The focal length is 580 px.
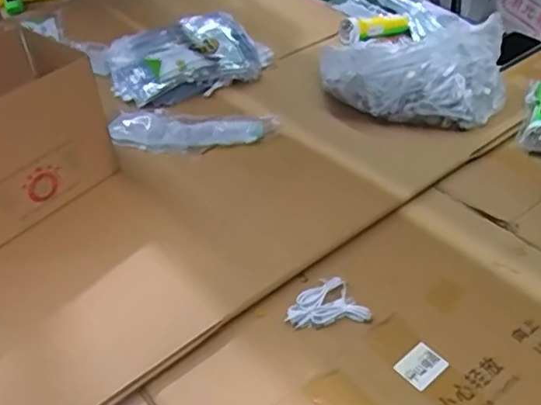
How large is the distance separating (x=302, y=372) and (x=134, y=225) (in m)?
0.422

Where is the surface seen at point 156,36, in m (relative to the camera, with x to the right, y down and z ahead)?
(-0.222, -0.326, 1.141)

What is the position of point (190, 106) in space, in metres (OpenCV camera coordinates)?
(-0.145, -0.175, 1.067)

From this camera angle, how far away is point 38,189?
2.706 ft

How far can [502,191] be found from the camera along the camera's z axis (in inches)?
34.20

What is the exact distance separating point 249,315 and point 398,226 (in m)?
0.249

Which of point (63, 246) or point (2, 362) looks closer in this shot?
point (2, 362)

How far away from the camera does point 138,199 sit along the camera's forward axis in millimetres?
941

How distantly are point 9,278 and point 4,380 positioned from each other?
0.682ft

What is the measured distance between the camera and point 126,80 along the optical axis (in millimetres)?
1094

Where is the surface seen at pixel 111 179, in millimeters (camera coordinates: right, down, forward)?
(-248, -36, 915)

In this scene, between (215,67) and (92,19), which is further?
(92,19)

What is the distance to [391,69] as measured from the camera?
3.283ft

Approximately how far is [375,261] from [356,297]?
68 mm

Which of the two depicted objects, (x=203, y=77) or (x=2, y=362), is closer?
(x=2, y=362)

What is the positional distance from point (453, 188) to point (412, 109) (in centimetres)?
17.5

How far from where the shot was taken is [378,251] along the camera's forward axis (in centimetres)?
76.1

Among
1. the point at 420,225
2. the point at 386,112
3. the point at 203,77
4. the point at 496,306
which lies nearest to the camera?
the point at 496,306

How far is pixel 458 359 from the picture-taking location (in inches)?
25.52

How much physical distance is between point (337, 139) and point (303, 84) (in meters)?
0.193

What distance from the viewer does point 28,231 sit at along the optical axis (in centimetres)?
83.2

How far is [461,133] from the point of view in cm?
97.1

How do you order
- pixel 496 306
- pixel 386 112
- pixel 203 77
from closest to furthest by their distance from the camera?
1. pixel 496 306
2. pixel 386 112
3. pixel 203 77
